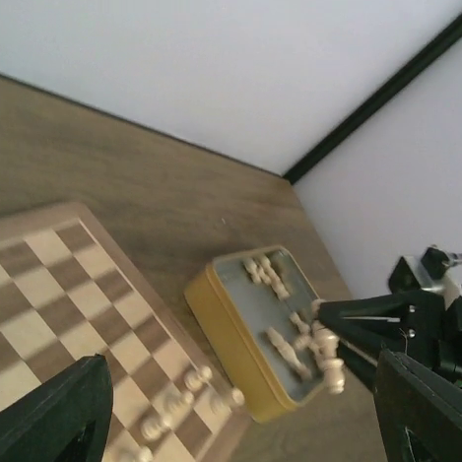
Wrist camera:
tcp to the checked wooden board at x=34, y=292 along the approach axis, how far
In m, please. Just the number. 0.191
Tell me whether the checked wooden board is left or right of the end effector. left
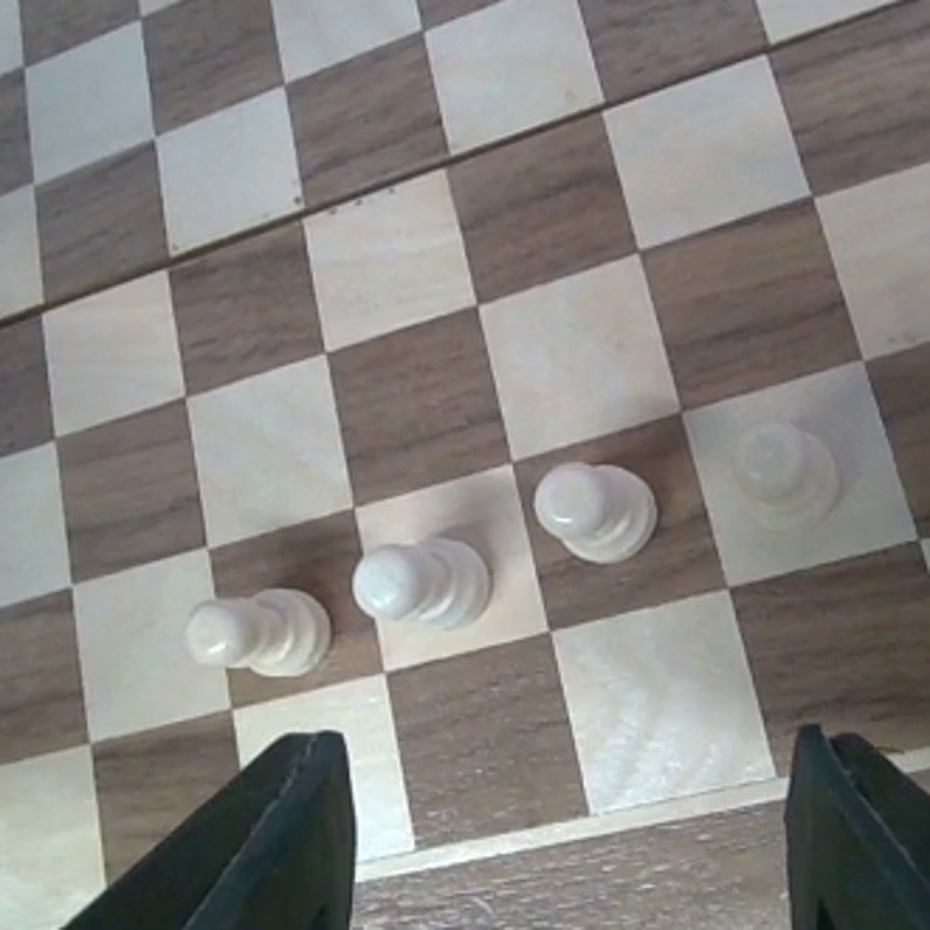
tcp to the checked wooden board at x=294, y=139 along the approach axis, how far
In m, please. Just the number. 0.147
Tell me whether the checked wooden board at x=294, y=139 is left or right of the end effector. left
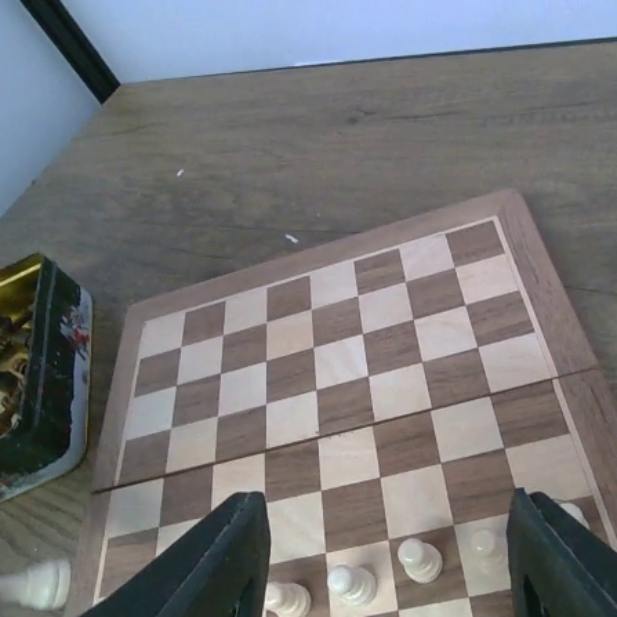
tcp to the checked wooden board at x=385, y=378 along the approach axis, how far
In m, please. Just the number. 0.183
